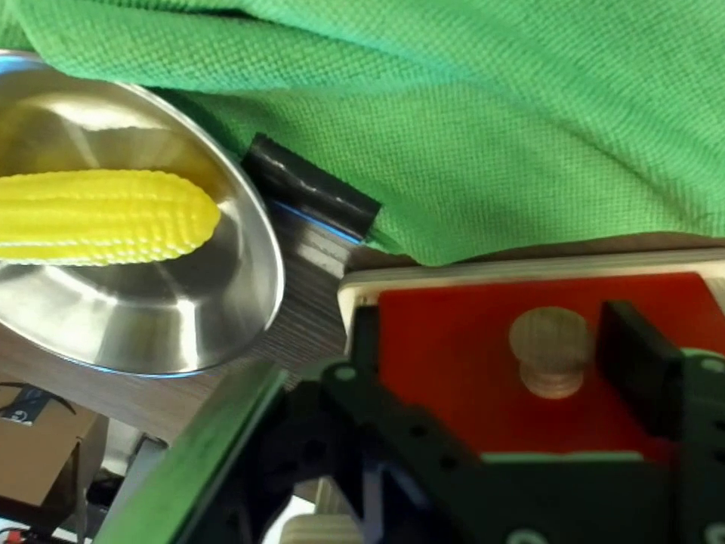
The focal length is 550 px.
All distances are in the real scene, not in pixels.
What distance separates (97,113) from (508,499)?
18.2 centimetres

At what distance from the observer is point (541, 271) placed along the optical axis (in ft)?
0.653

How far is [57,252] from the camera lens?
0.194 meters

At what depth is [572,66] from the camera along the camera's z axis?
155mm

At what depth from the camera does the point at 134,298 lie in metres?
0.243

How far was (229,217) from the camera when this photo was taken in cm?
21.0

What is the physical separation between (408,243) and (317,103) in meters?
0.058

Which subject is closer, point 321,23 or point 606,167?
point 321,23

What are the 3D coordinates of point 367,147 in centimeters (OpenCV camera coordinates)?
(0.2, -4.2, 19.0)

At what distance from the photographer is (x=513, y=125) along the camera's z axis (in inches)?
6.88

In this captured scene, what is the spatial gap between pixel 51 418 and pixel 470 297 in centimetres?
140.6

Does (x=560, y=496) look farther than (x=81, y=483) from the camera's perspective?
No

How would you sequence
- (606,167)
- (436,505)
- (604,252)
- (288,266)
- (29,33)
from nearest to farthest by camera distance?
(436,505), (29,33), (606,167), (604,252), (288,266)

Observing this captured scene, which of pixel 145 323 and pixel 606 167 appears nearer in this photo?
pixel 606 167

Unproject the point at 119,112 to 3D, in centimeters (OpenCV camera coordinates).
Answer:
(-8.1, -5.4, 19.3)

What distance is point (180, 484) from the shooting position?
91 millimetres

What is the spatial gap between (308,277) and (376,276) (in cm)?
3.1

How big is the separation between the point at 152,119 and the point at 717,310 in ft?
0.648

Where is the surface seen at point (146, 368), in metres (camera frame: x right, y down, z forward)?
(-0.091, 0.041, 0.242)

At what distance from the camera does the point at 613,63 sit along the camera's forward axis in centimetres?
15.7

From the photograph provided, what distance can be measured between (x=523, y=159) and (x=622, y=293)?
5.9cm

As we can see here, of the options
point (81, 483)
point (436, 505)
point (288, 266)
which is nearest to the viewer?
point (436, 505)

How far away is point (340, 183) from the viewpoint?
19.5 centimetres
